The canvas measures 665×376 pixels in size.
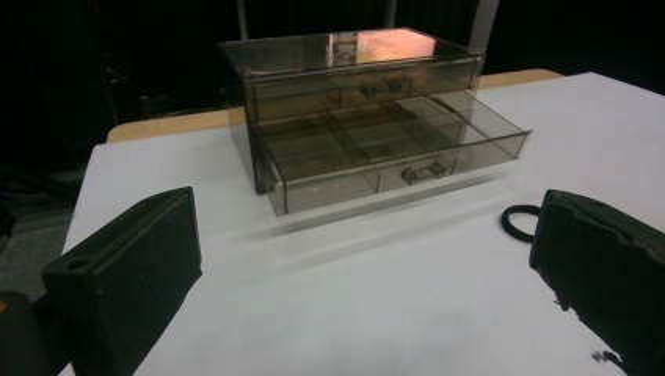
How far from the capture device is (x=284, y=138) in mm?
302

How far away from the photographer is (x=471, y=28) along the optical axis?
2.051 m

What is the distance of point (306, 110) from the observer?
0.935ft

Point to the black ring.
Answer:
(521, 220)

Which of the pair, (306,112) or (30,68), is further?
(30,68)

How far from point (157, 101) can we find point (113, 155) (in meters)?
1.591

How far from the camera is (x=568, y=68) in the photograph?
3.709 ft

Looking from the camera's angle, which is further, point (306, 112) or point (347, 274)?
point (306, 112)

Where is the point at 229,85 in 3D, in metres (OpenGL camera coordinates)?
(-0.098, 0.099, -0.325)

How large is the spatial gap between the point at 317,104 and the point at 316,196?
8.6 centimetres

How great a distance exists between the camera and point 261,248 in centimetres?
26.2

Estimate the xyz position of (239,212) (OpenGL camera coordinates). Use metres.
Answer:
(-0.081, -0.021, -0.294)

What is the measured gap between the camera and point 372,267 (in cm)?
25.0

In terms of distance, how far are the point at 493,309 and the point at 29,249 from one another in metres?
1.380

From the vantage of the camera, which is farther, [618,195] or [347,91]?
[618,195]

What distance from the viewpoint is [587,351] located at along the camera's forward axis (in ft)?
0.661

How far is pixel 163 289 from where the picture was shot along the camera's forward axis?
7.2cm

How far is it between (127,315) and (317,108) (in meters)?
0.245
